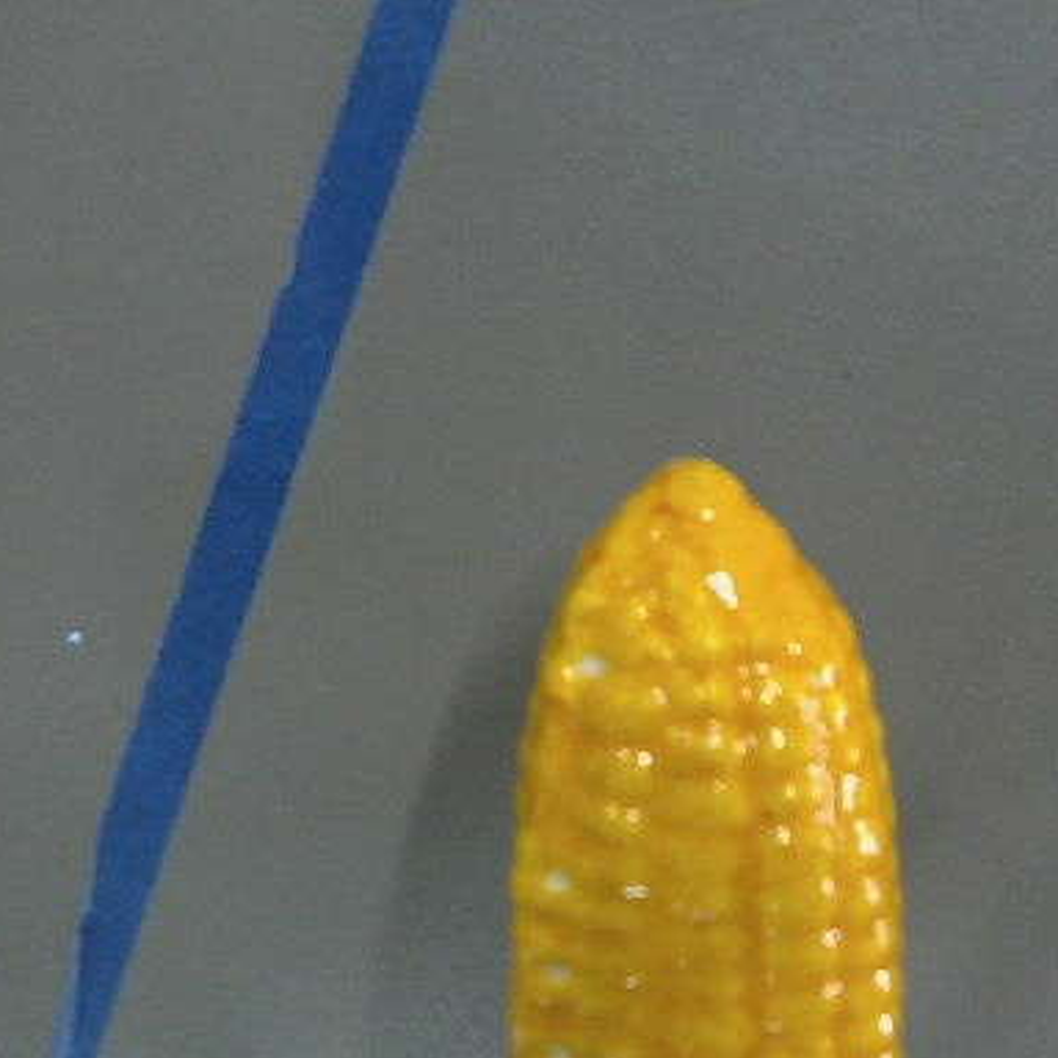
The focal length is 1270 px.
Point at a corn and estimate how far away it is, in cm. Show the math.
Position in the image: (708, 896)
Edge pixels: (520, 802), (890, 802)
Apparent size = 890 - 520 = 370 px
Actual size: about 3.8 cm
Distance = focal length * actual size / apparent size = 1270 * 3.8 / 370 = 13.0 cm
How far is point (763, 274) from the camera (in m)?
0.171
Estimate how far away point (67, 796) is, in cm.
18.5
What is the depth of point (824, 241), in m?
0.170
